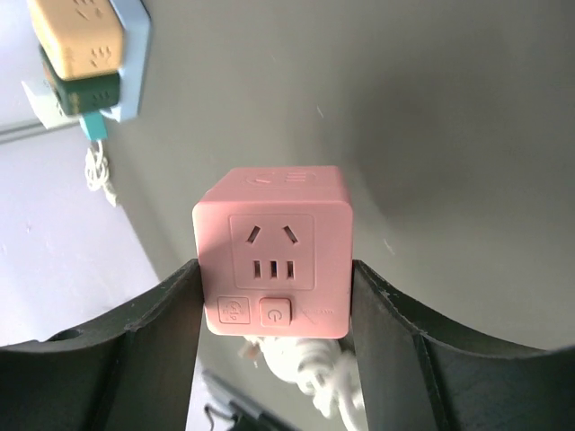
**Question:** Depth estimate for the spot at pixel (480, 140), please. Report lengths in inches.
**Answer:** 5.4 inches from the camera.

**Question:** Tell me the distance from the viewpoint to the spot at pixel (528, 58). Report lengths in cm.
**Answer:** It's 11.6 centimetres away.

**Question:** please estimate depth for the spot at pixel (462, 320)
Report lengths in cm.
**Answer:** Depth: 18.2 centimetres.

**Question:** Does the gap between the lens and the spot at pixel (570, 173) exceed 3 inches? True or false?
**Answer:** true

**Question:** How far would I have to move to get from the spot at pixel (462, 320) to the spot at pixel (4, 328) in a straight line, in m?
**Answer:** My estimate is 0.914 metres.

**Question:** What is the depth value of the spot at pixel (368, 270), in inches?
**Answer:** 5.0 inches or so.

